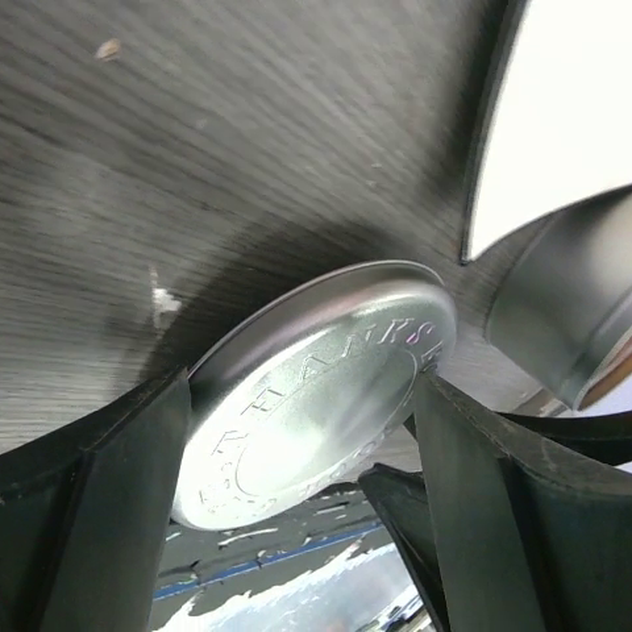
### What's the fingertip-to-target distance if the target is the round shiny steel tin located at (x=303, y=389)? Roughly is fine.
18 millimeters

